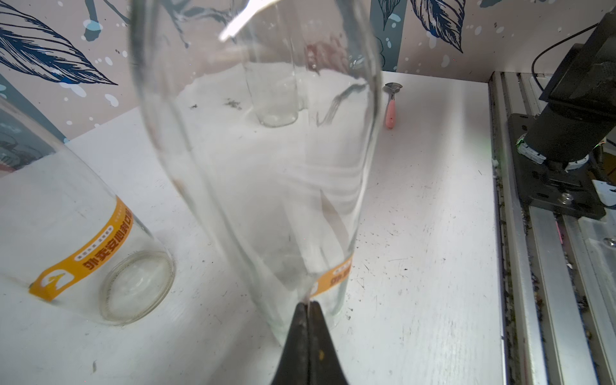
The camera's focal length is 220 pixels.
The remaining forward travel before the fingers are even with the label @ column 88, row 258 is 2 inches.
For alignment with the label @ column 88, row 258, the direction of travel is left.
